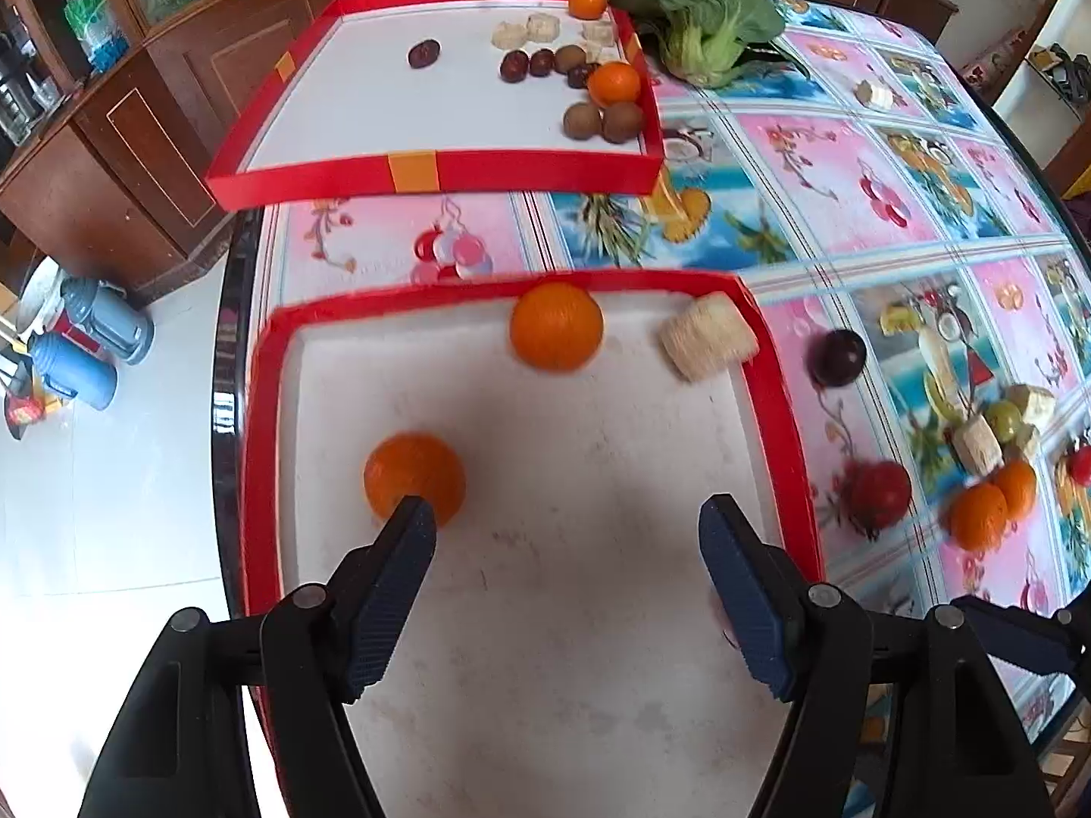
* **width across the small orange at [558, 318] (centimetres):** 3.5
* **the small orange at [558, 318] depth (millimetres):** 169
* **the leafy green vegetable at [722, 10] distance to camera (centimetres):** 23.0
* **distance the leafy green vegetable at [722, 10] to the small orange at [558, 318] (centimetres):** 25.9
